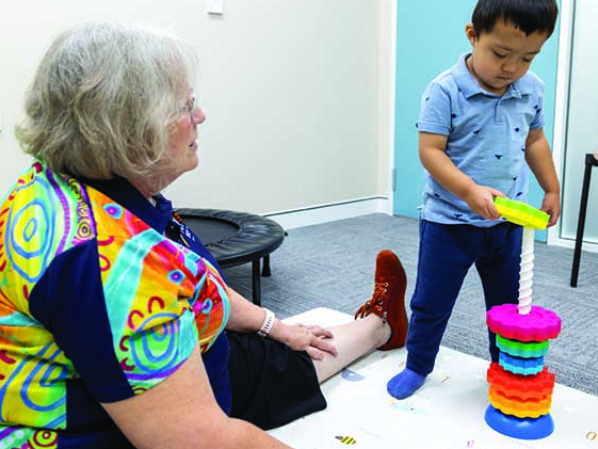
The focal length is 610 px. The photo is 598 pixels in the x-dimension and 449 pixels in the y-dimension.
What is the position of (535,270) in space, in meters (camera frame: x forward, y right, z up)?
(2.63, 1.02, -0.20)

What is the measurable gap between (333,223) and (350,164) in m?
0.39

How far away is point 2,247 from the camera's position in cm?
76

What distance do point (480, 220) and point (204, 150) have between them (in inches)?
74.9

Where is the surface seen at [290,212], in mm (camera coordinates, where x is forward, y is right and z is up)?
(3460, -48, 67)

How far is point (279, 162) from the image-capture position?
3.36 metres

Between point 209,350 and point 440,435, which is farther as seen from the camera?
point 440,435

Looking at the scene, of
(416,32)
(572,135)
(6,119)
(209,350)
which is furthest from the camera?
(416,32)

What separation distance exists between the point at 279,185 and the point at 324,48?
83 centimetres

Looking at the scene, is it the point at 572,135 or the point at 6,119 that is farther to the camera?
the point at 572,135

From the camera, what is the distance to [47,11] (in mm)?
2487

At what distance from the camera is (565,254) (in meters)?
2.88

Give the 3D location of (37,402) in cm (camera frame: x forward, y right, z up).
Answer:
(81, -34, -23)

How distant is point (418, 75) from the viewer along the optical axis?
3.54 meters

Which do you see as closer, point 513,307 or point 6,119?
point 513,307

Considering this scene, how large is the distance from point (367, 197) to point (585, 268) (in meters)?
1.52

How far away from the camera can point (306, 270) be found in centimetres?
265

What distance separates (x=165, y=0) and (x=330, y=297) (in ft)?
5.18

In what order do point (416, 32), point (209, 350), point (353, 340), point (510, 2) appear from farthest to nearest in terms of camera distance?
point (416, 32) → point (353, 340) → point (510, 2) → point (209, 350)

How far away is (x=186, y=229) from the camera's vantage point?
1.08m

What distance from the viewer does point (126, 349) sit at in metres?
0.73

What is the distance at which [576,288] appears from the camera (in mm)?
2349

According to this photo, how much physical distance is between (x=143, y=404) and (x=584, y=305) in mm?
1848
